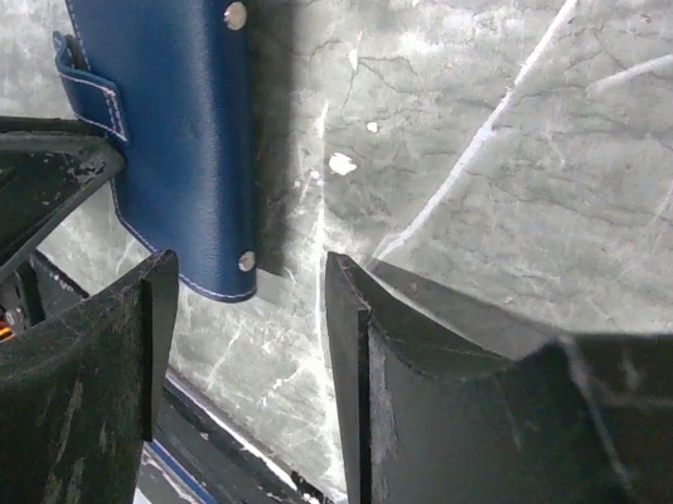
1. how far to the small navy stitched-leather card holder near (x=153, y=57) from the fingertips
6 centimeters.
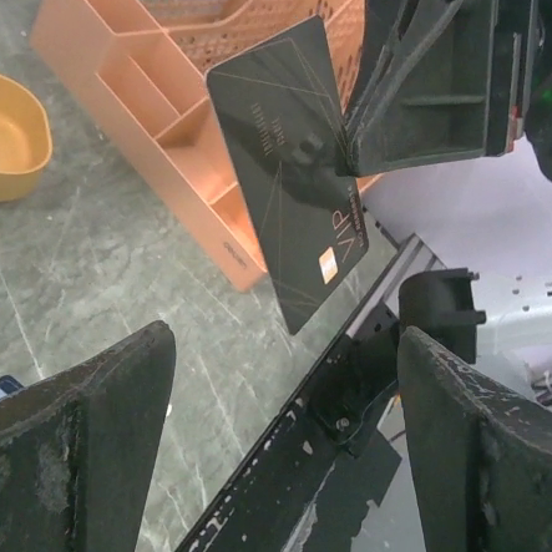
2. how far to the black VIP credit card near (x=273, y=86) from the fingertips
7 centimeters.
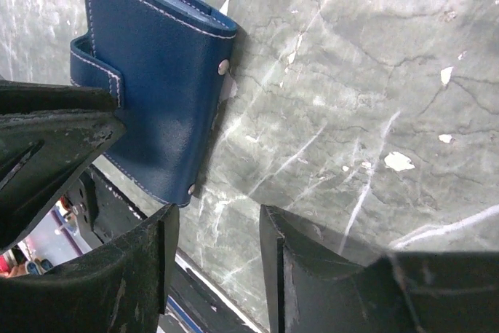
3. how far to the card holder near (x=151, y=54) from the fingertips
8 centimeters.
